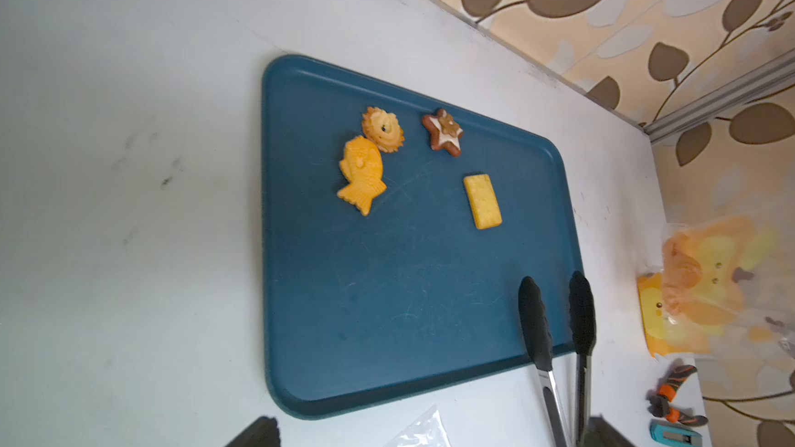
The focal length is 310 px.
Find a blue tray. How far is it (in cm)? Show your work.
Location: (391, 289)
Opposite edges: (419, 94), (424, 390)
Apparent size = √((424 - 419)² + (390 - 94)²) = 296 px
Actual size ≈ 27.2 cm
Distance = focal length · actual size / apparent size = 310 · 27.2 / 296 = 28.5 cm
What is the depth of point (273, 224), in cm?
22.5
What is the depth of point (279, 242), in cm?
22.6
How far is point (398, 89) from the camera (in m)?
0.30
